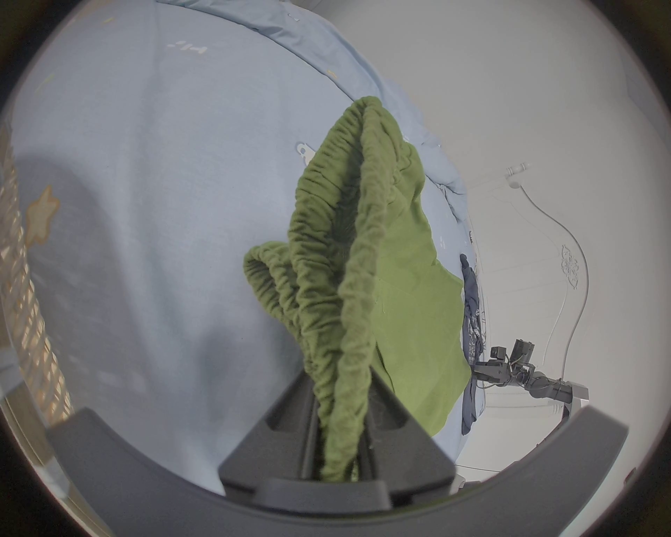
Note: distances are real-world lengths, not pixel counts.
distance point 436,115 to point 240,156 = 165.3 centimeters
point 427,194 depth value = 45.2 centimeters
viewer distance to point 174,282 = 7.6 centimeters
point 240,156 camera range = 11.5 centimeters
